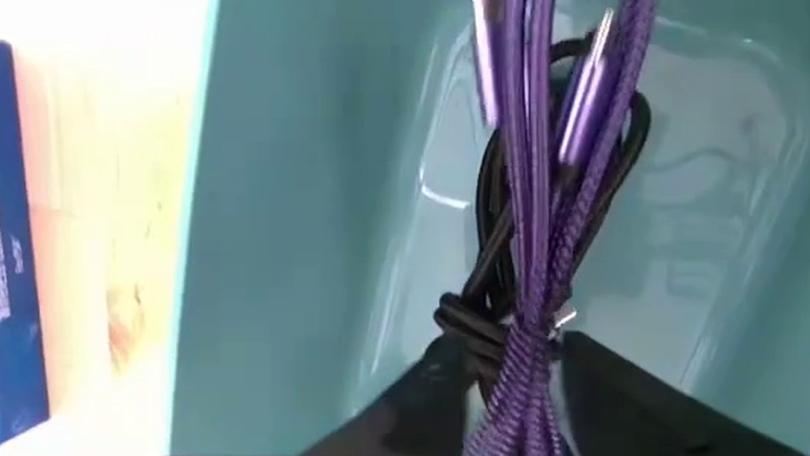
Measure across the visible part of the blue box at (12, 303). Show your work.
Actual size: about 16.5 cm
Endpoints: (12, 60), (12, 437)
Size in the image = 437 - 60 = 377 px
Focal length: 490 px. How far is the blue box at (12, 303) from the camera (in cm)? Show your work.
Distance = focal length * actual size / size in the image = 490 * 16.5 / 377 = 21.4 cm
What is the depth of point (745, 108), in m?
0.144
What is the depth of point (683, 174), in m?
0.152
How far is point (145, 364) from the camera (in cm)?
22.5
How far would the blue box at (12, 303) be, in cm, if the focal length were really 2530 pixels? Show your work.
Distance = focal length * actual size / size in the image = 2530 * 16.5 / 377 = 110.7 cm
